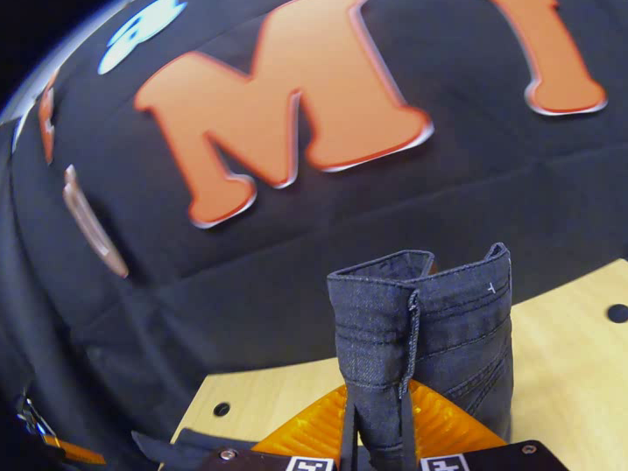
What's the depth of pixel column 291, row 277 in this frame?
47.4 centimeters from the camera.
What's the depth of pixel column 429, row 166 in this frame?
36.8 centimeters from the camera.
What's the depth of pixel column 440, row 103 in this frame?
32.3 centimeters from the camera.
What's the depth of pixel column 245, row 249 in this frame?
47.2 centimeters from the camera.
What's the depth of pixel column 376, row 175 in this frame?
38.6 centimeters from the camera.
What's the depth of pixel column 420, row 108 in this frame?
33.1 centimeters from the camera.
